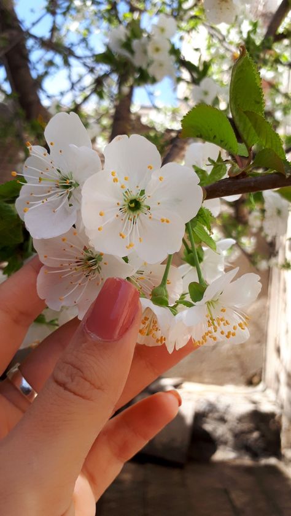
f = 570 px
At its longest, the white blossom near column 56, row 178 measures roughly 2.9 centimetres.
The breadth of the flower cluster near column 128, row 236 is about 6.6 centimetres.
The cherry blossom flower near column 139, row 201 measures 2.6 centimetres across.
